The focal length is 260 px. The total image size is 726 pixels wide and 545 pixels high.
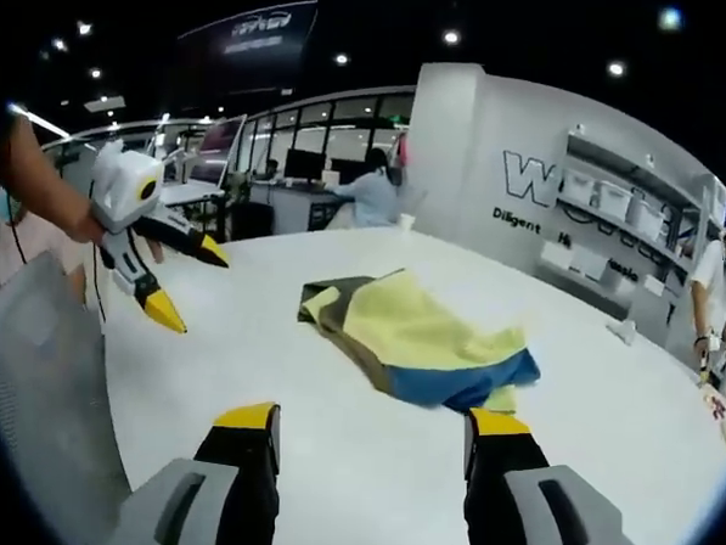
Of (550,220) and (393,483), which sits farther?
(550,220)

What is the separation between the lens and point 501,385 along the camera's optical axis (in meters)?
0.276

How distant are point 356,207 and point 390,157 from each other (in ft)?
2.690

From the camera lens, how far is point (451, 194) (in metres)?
2.465

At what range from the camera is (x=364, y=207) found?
2.258 metres

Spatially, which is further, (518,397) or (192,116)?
(192,116)

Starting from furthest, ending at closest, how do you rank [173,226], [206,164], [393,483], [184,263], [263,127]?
[263,127] → [206,164] → [184,263] → [173,226] → [393,483]

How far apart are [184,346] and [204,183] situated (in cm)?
63.8

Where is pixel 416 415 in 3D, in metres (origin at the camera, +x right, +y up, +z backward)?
(0.056, -0.150, -0.237)

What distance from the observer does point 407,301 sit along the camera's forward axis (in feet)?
1.287

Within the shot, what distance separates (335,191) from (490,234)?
1636 millimetres

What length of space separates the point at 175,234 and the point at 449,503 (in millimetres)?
386

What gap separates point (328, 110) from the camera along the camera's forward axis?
4132 millimetres

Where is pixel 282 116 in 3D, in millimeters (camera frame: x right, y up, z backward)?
(-1846, 3639, -4945)

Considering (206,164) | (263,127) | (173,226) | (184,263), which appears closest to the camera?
(173,226)

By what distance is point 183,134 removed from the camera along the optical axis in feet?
13.613

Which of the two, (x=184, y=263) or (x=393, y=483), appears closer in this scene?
(x=393, y=483)

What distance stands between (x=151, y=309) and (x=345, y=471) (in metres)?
0.224

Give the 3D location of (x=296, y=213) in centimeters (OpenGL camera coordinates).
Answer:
(-63.0, 56.3, -233.8)

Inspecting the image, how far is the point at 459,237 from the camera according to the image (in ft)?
8.623

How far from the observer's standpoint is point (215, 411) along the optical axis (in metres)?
0.192

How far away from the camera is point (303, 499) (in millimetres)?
135

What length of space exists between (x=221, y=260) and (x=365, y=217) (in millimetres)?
2015
